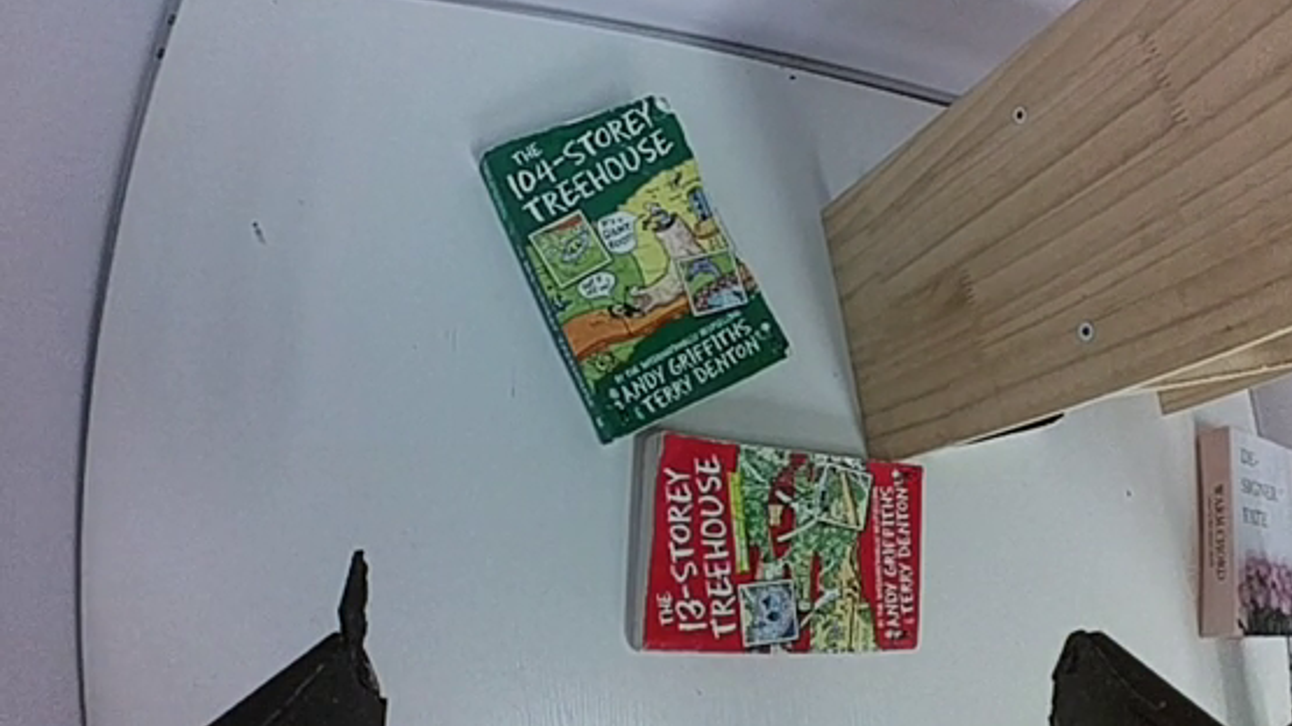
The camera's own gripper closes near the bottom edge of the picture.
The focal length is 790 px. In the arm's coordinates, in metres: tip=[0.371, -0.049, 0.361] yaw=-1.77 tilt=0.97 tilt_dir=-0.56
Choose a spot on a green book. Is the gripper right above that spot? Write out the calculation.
Green book: at (659, 317)
Spot straight below the gripper: (428, 629)
Error right in the image ≈ 0.120 m
Error up in the image ≈ 0.196 m
Image right, in the arm's axes = (cos(yaw), sin(yaw)) = (cos(-1.77), sin(-1.77)) = (-0.198, -0.980)
Image up, in the arm's axes = (-sin(yaw), cos(yaw)) = (0.980, -0.198)
Move = error right · image right + error up · image up = 0.120 · (-0.198, -0.980) + 0.196 · (0.980, -0.198) = (0.168, -0.156) m
Goal = tip + move = (0.371, -0.049) + (0.168, -0.156) = (0.539, -0.205) m
Length of the move = √(0.168² + (-0.156)²) = 0.229 m
Lined up (within 0.02 m)? 0.229 ≥ 0.02, so no
